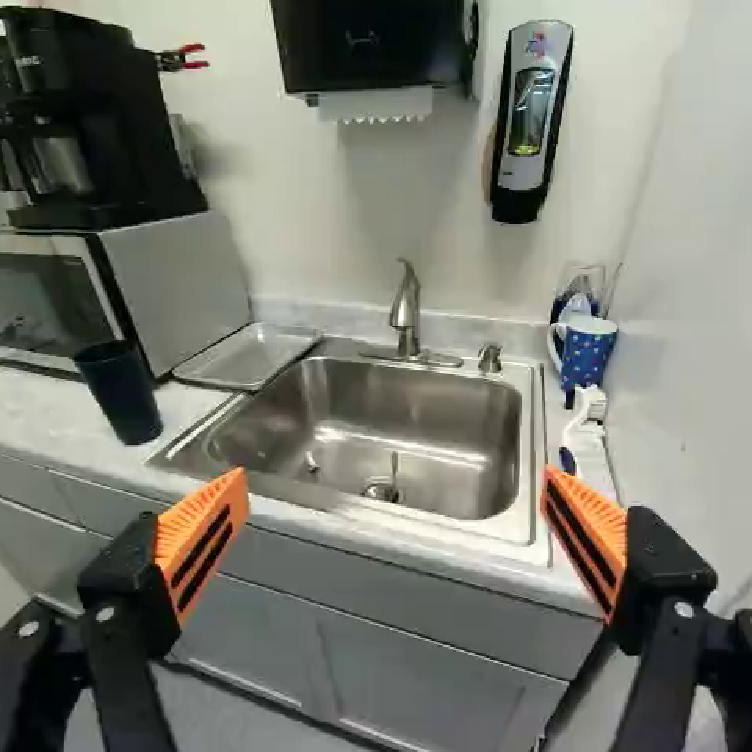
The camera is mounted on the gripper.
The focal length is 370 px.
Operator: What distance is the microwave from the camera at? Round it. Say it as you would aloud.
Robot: seventy-five centimetres
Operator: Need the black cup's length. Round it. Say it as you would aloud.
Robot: eighteen centimetres
